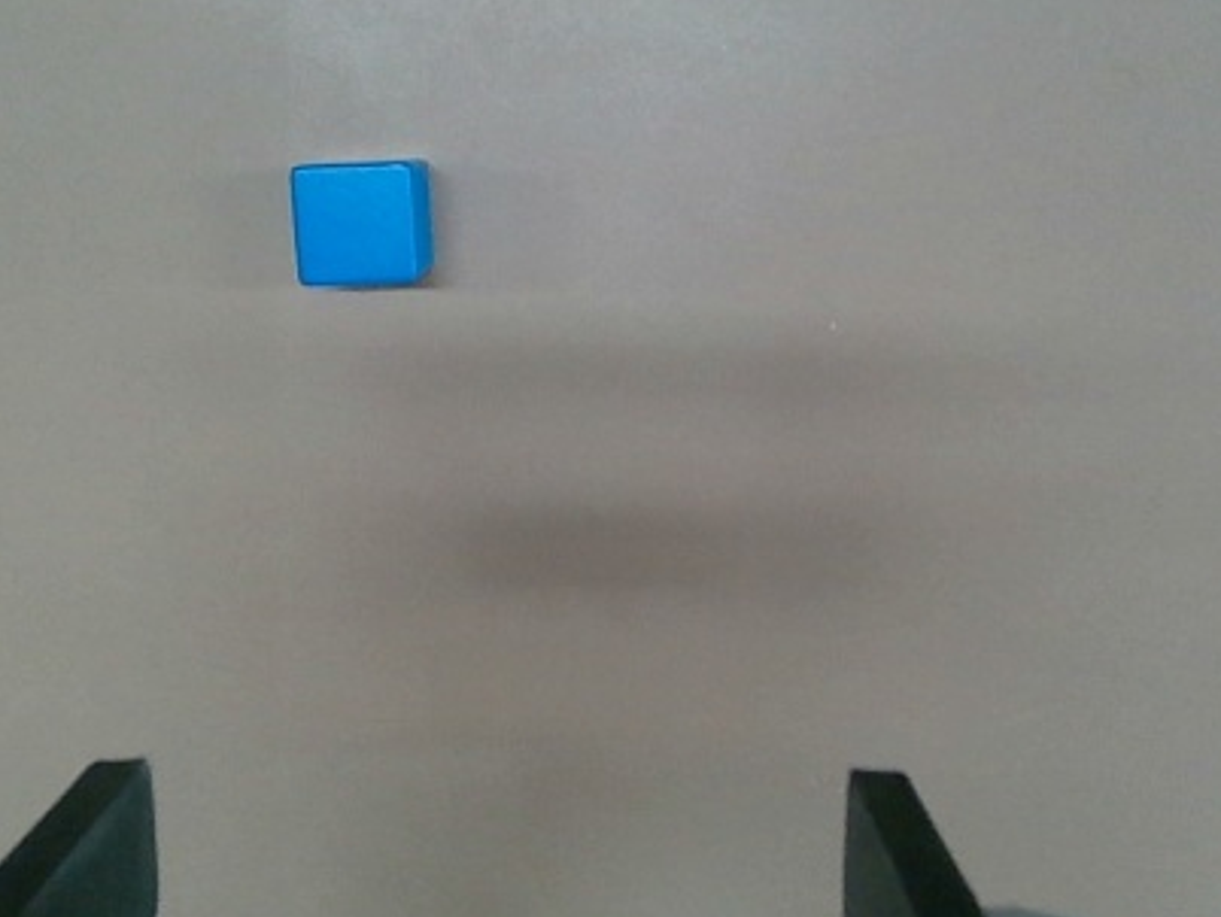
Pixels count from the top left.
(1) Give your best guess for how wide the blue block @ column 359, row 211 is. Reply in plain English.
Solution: 2.2 inches
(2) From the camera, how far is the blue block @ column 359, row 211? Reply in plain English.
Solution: Depth: 19.0 inches.
